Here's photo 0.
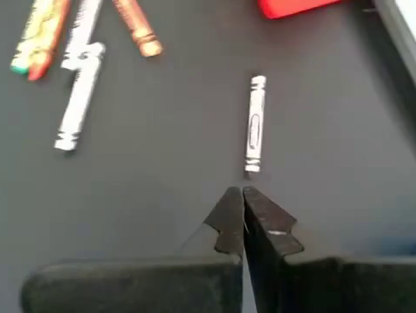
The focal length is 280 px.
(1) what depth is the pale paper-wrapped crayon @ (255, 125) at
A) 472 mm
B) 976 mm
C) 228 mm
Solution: C
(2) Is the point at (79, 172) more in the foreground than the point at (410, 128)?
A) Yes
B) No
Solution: A
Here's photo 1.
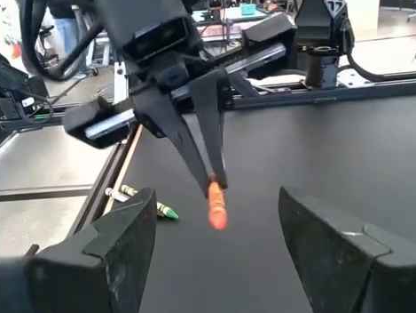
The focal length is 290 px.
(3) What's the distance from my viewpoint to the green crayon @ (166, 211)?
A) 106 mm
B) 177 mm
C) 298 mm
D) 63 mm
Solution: C
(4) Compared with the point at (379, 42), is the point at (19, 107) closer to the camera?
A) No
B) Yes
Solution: B
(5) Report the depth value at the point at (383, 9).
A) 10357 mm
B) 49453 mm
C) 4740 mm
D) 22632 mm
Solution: C
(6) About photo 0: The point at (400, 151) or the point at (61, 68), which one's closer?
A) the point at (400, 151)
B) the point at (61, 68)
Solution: B
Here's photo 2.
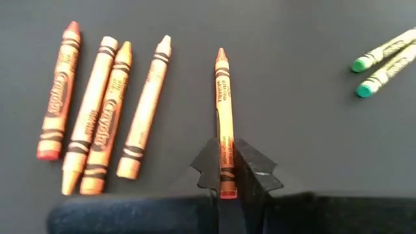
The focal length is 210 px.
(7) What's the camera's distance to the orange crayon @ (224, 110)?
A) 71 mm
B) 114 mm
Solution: B
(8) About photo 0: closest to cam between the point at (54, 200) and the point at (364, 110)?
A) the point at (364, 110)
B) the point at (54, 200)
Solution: B
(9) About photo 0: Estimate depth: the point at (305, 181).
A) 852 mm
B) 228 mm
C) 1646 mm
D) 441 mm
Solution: B
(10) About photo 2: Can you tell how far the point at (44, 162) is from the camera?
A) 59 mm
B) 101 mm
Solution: B
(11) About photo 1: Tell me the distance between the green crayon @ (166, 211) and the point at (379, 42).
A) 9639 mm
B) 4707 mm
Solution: B
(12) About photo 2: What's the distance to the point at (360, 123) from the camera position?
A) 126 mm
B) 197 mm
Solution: A
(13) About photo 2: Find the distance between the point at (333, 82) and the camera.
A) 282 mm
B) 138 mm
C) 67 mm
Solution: B
